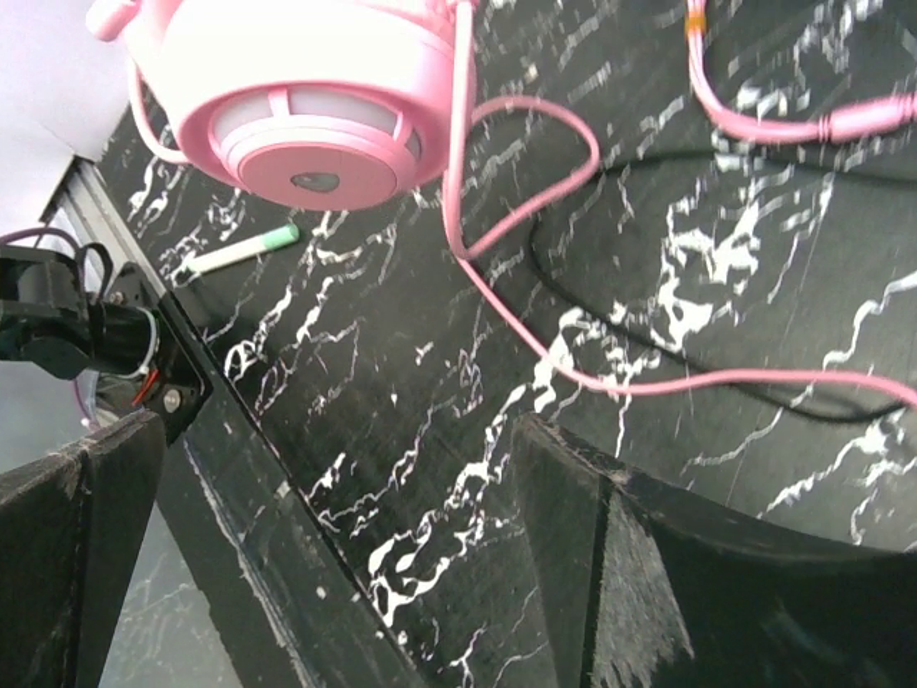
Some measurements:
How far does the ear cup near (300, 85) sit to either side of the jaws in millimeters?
Left 10 mm
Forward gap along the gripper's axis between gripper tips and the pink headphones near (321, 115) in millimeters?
85 mm
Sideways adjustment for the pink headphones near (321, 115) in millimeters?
Left 4 mm
